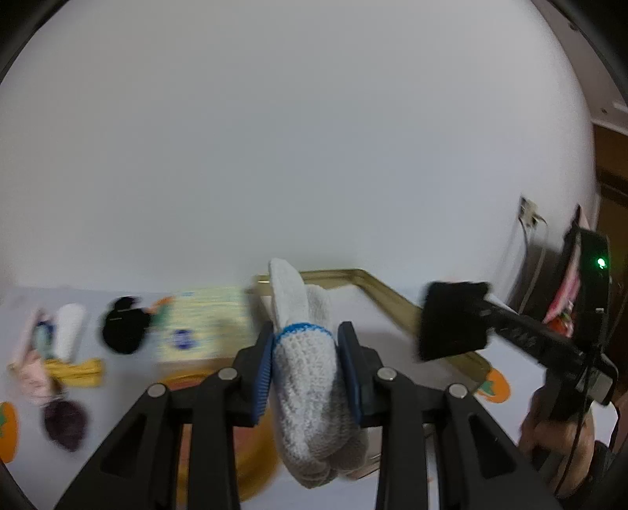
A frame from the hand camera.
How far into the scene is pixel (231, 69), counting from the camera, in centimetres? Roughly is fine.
23 cm.
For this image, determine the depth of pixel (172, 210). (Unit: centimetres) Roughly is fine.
30 cm.
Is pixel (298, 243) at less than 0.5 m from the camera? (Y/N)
Y.
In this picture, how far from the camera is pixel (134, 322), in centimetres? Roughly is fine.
22 cm.
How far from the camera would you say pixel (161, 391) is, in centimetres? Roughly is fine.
7 cm.
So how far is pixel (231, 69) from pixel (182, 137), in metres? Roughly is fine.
0.12 m.
